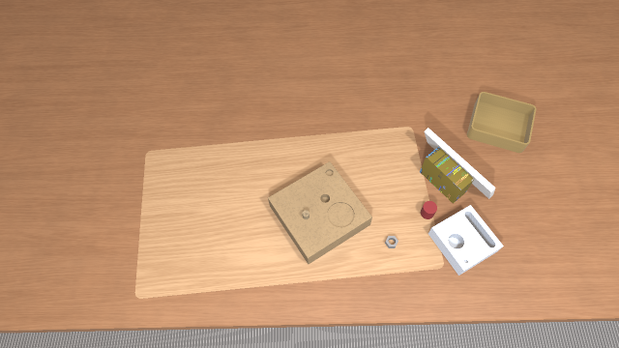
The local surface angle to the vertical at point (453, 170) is 90°.
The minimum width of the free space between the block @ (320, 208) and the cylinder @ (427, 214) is 9.3 centimeters.
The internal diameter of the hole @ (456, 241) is 2.7 centimeters.
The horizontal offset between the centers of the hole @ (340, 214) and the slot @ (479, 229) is 23.6 centimeters.
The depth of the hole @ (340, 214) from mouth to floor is 0.3 centimeters.
